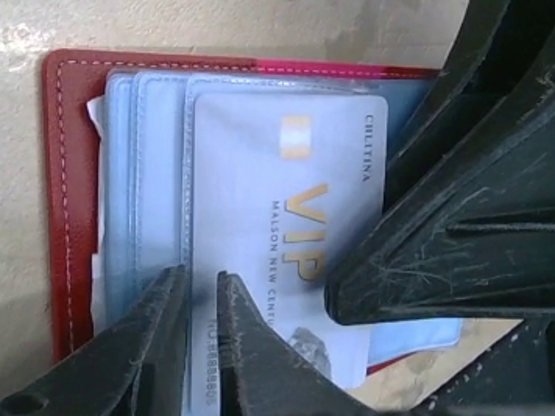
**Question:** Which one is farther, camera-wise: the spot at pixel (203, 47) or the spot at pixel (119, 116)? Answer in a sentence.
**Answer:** Of the spot at pixel (203, 47) and the spot at pixel (119, 116), the one farther from the camera is the spot at pixel (203, 47).

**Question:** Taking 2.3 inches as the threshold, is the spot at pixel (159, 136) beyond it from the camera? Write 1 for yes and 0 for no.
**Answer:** 1

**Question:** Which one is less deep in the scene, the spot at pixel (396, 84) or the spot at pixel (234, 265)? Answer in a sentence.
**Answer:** Between the spot at pixel (234, 265) and the spot at pixel (396, 84), the nearer to the camera turns out to be the spot at pixel (234, 265).

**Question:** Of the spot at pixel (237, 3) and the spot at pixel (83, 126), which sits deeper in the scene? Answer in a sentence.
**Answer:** Between the spot at pixel (237, 3) and the spot at pixel (83, 126), the more distant from the lens is the spot at pixel (237, 3).

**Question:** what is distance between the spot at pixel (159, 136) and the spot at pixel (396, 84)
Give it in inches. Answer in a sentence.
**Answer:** A string stretched from the spot at pixel (159, 136) to the spot at pixel (396, 84) would measure 3.2 inches.

